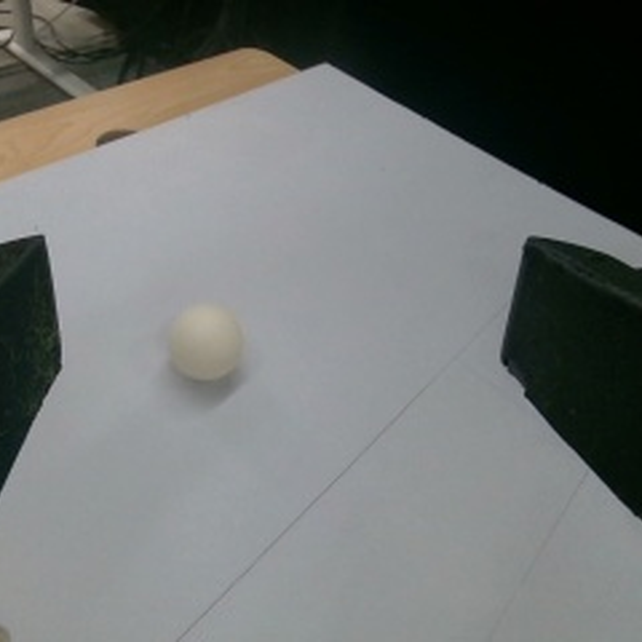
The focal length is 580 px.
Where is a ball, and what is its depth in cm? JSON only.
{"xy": [207, 338], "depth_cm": 29.3}
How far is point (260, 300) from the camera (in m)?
0.366
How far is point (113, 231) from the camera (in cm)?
38.8
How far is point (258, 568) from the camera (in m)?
0.254
